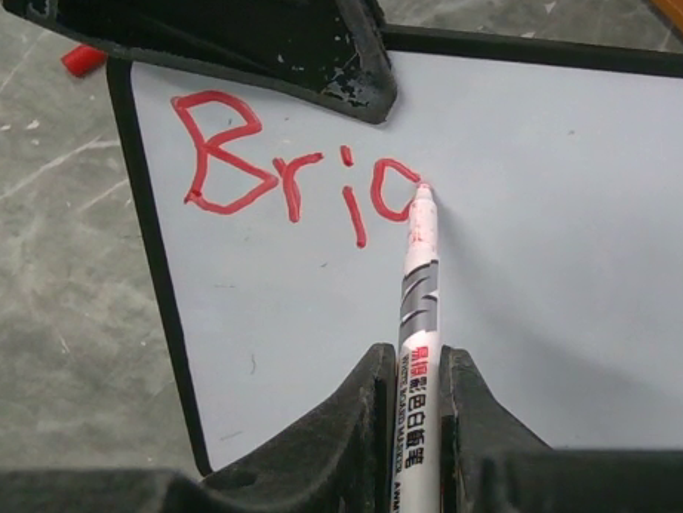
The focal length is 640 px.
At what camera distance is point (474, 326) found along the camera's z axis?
0.224m

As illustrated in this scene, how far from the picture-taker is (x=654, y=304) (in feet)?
0.694

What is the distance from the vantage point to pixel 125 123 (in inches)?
7.38

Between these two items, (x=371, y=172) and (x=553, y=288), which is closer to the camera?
(x=371, y=172)

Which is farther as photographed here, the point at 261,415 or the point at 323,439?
the point at 261,415

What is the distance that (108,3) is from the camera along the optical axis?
0.152 metres

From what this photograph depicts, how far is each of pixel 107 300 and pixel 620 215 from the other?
10.13 inches

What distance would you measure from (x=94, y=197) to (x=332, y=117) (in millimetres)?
221

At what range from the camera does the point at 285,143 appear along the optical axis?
18.7cm

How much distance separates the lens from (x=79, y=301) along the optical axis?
34.5cm

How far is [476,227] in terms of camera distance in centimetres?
19.8

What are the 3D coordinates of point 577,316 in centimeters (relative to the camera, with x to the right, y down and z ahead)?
(8.3, 2.1, 21.7)

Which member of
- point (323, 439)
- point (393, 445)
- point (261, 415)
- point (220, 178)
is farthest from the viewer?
point (261, 415)

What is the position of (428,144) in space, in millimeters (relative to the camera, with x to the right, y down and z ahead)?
(25, -32, 182)

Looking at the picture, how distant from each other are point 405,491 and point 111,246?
0.271 meters

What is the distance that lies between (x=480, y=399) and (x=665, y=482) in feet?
0.261

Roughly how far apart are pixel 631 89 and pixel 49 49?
1.090ft

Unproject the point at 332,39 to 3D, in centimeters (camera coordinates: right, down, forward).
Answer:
(-0.1, -5.2, 16.0)

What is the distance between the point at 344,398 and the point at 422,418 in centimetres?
2.3

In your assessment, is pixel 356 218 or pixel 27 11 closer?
pixel 27 11

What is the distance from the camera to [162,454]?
322 millimetres

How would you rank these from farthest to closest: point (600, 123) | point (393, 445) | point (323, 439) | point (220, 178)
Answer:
point (220, 178), point (600, 123), point (393, 445), point (323, 439)

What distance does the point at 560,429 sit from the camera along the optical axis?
10.07 inches
